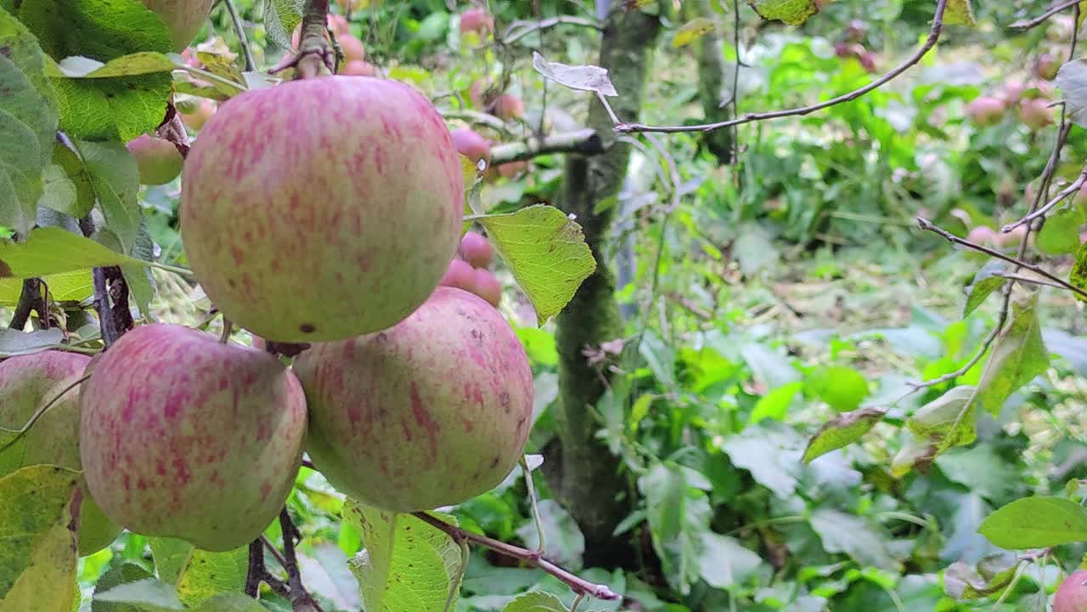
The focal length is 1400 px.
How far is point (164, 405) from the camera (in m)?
0.375
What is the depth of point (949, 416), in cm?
63.8
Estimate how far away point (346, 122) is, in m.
0.351
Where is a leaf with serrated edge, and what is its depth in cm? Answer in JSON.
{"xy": [543, 255], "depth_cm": 45.0}
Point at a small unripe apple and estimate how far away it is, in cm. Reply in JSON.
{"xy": [321, 206], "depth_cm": 34.8}
